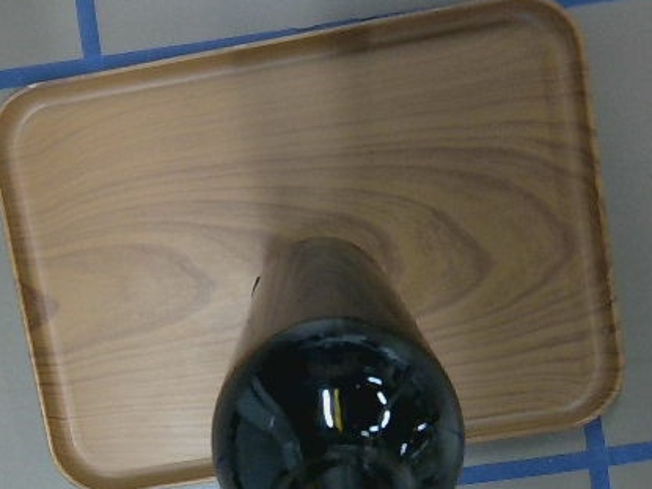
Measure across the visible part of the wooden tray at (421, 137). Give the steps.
Physical span ≈ 31.5 cm
Edge pixels: (21, 299), (601, 202)
Span in the image = √((601 − 21)² + (299 − 202)²) = 588 px
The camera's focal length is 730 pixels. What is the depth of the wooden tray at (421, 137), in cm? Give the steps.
Distance from the camera = focal length × physical span / span in the image = 730 × 31.5 / 588 = 39.1 cm
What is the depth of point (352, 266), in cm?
30.0
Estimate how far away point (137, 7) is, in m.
0.38
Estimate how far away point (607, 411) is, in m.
0.39
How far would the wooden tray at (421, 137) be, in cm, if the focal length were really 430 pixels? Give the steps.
Distance from the camera = focal length × physical span / span in the image = 430 × 31.5 / 588 = 23.0 cm
